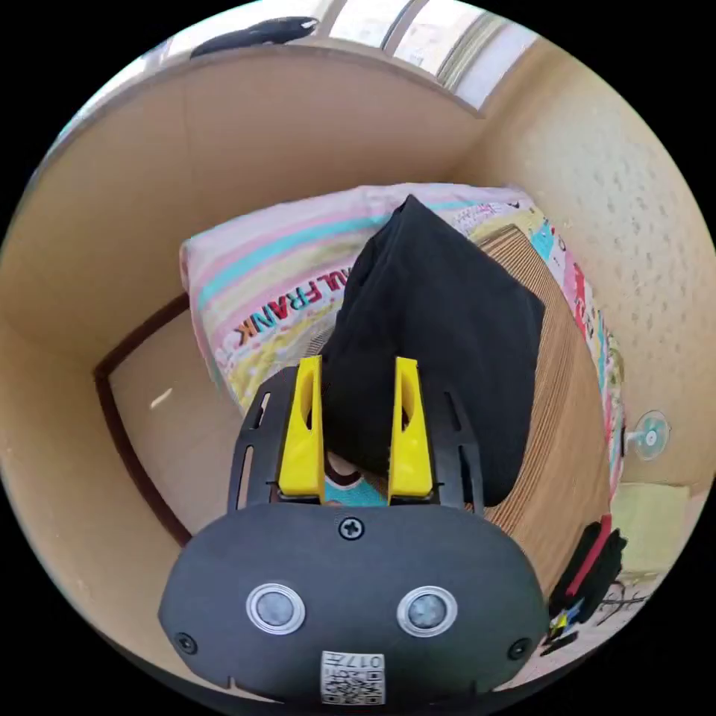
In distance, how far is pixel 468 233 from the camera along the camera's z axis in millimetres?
362
